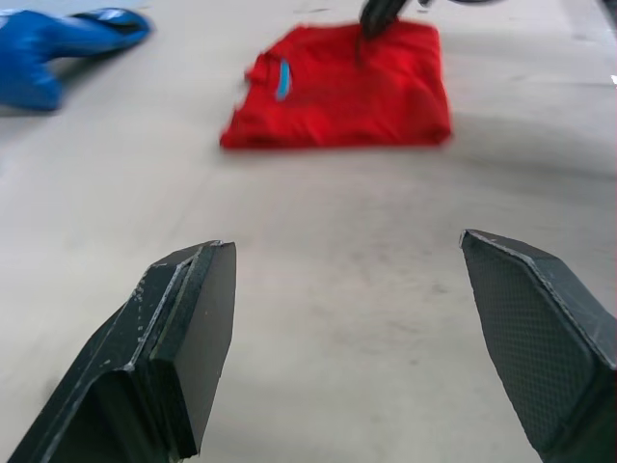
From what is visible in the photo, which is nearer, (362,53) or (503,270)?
(503,270)

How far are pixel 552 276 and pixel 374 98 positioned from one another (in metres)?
0.34

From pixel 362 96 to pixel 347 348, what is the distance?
0.857 feet

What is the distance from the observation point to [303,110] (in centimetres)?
37.6

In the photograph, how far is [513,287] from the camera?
0.07 m

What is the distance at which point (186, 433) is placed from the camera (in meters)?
0.06

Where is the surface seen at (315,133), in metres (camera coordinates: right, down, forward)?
(0.006, -0.089, 0.351)

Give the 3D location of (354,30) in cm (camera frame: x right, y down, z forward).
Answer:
(5.4, -23.9, 45.1)

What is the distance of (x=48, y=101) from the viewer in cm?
44.1

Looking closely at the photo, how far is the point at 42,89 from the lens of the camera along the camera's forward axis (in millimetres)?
434

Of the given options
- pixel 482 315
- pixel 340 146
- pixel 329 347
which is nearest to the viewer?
pixel 482 315

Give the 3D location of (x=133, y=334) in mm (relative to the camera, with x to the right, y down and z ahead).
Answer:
(-28, 16, 60)

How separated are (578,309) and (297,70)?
415 mm

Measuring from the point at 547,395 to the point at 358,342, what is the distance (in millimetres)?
158

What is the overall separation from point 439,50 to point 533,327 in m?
0.43

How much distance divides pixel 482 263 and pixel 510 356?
0.02m

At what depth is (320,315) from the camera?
23.7cm

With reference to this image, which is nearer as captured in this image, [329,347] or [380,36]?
[329,347]

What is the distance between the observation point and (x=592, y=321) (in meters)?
0.06

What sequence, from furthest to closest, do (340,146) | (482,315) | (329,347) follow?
(340,146)
(329,347)
(482,315)

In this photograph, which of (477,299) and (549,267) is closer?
(549,267)

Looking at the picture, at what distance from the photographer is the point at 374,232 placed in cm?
28.1

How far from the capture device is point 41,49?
429 millimetres
